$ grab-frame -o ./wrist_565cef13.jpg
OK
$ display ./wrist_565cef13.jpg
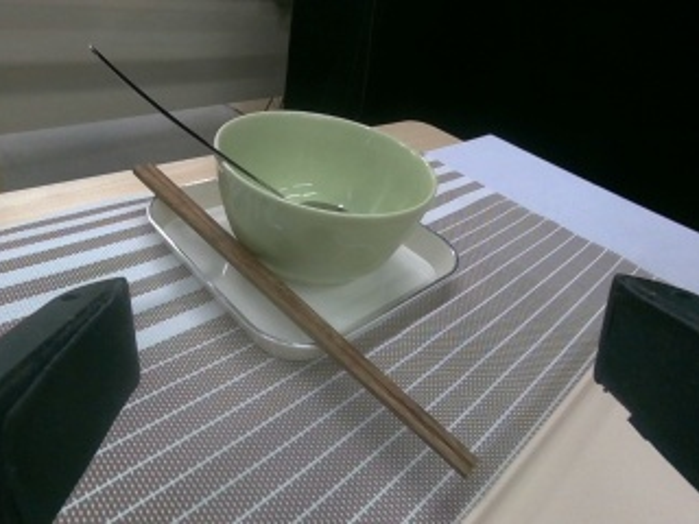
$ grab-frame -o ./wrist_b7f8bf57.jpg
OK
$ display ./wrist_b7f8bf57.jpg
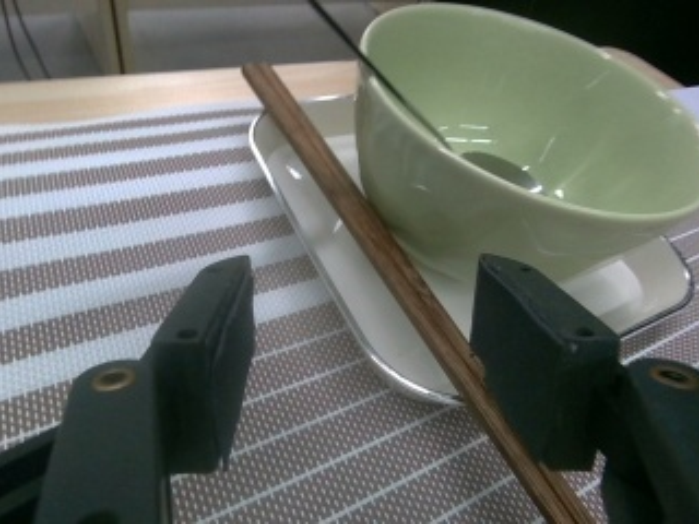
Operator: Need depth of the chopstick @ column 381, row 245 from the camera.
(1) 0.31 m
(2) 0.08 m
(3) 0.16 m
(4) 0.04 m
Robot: 3
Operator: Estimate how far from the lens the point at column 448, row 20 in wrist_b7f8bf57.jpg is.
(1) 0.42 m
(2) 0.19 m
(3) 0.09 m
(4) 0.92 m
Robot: 2
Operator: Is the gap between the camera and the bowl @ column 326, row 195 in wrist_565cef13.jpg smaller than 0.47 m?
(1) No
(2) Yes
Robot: 2
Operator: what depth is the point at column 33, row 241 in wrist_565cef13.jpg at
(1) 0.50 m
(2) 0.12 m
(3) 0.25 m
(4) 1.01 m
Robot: 3
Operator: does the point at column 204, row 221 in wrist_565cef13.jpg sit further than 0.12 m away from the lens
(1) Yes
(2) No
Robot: 1
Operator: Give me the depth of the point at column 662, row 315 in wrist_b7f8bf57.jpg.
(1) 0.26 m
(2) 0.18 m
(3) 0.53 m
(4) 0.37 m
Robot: 2
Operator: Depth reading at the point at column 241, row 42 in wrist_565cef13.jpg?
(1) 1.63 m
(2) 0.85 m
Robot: 1
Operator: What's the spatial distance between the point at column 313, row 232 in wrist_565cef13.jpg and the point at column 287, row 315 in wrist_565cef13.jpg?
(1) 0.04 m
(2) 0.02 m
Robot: 1
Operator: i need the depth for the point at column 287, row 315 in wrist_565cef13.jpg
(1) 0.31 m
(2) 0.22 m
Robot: 2
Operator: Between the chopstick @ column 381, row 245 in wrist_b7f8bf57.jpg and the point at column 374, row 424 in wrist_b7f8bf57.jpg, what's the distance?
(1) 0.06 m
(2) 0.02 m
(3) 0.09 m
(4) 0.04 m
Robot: 1
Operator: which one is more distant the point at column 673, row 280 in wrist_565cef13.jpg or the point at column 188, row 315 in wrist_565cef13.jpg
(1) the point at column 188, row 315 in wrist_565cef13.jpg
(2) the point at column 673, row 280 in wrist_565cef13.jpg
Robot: 2
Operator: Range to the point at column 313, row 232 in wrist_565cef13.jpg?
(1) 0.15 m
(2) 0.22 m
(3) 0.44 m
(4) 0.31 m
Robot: 2
